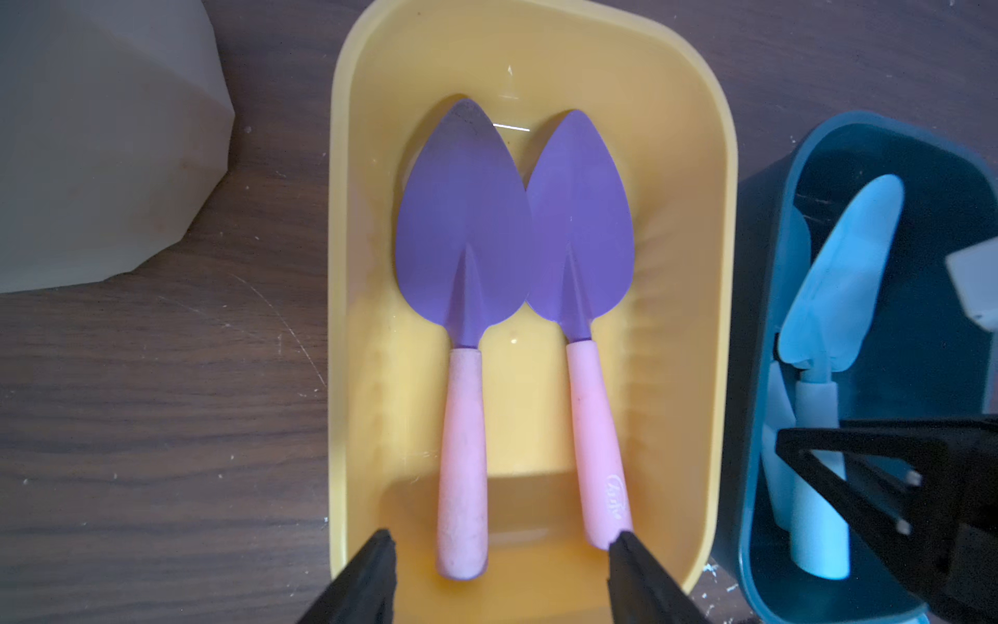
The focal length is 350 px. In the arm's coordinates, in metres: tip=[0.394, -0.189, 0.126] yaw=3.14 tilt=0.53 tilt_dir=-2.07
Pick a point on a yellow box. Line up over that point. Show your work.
Yellow box: at (341, 271)
Spot straight below the gripper: (455, 436)
Gap right in the picture ~ -0.045 m
Gap up in the picture ~ 0.068 m
Picture right, in the arm's axes = (cos(yaw), sin(yaw)) = (cos(3.14), sin(3.14)) = (-1.000, 0.002)
Picture up, in the arm's axes = (-sin(yaw), cos(yaw)) = (-0.002, -1.000)
Move = gap right * picture right + gap up * picture up = -0.045 * (-1.000, 0.002) + 0.068 * (-0.002, -1.000) = (0.045, -0.068) m
Target = tip + move = (0.394, -0.189) + (0.045, -0.068) = (0.439, -0.257) m
Distance to move = sqrt(0.045**2 + (-0.068)**2) = 0.082 m
Lined up before the move (within 0.02 m)? 0.082 >= 0.02, so no
